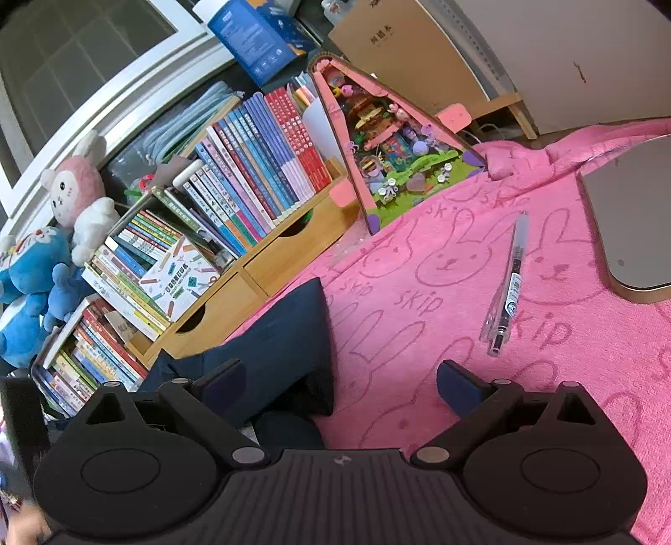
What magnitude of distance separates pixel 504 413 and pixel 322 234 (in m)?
0.466

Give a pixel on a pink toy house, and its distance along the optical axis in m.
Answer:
(390, 164), 0.372 m

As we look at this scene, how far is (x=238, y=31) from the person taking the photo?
41.6cm

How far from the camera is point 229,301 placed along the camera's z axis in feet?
1.604

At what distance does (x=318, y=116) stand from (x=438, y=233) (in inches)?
12.18

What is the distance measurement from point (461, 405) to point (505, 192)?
0.233 metres

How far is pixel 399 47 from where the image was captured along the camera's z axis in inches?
14.65

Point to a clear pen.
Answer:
[508, 289]

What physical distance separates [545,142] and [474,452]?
1.367 ft

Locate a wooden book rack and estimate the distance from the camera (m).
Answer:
(269, 268), 0.499 m

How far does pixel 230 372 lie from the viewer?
0.385 ft

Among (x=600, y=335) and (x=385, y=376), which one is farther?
(x=385, y=376)

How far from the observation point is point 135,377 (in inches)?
19.14

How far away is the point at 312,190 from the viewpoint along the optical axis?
1.802 ft

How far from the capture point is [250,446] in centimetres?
6.0

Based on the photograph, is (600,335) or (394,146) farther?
(394,146)

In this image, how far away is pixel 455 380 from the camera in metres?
0.115

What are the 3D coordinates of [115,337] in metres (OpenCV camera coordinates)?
(-0.402, 0.083, 0.455)

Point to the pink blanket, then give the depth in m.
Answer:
[420,273], 0.265 m

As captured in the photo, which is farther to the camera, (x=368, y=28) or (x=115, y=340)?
(x=115, y=340)

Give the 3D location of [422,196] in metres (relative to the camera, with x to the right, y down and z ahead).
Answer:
(0.102, -0.117, 0.375)

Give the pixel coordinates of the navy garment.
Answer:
(277,344)
